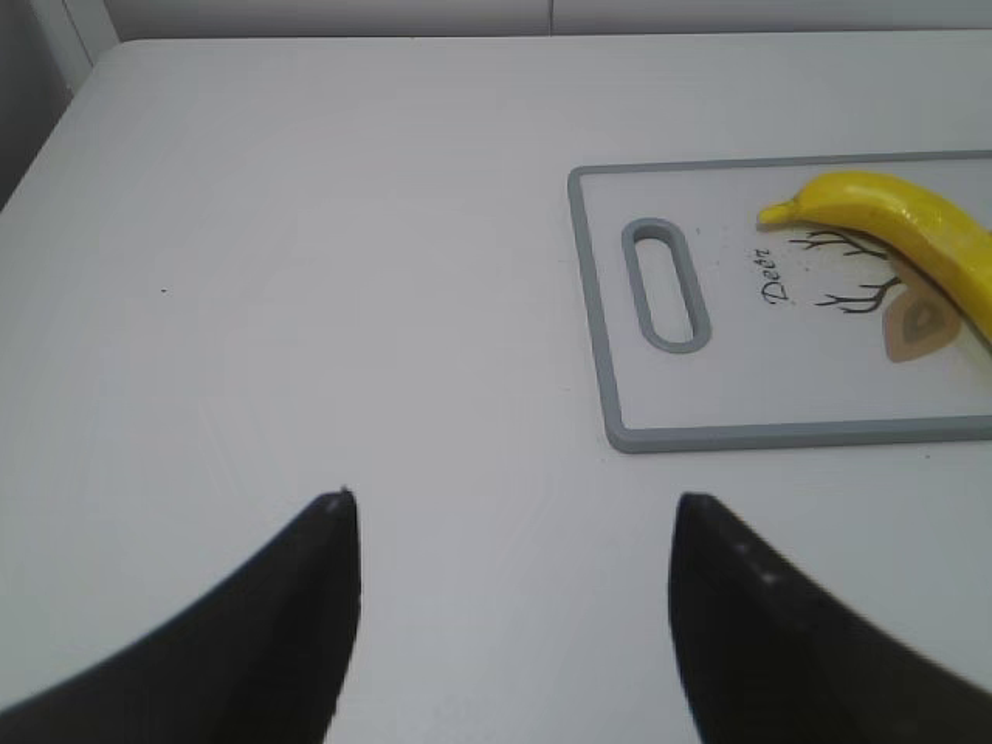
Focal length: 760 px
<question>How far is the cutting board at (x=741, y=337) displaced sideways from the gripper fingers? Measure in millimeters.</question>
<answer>right by 131 mm</answer>
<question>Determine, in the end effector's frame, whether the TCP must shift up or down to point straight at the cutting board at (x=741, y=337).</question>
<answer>down</answer>
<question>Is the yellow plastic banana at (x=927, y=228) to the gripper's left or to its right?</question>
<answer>right</answer>
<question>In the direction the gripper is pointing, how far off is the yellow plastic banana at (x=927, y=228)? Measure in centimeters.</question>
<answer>approx. 33.6 cm</answer>
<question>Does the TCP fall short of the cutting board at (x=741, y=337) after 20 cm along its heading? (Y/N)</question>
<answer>Y</answer>
